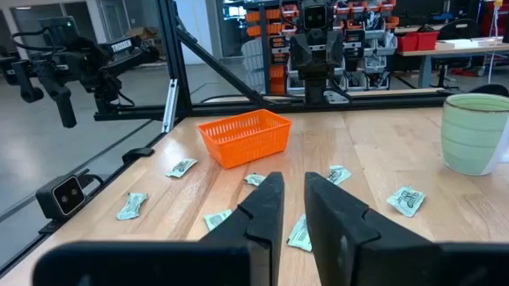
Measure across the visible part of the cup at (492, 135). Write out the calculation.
Real size: about 10.8 cm
Edge pixels: (492, 95), (492, 170)
Size in pixels = 170 - 95 = 75 px
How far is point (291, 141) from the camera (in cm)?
58.0
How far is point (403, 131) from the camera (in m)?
0.580
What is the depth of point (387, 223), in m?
0.066
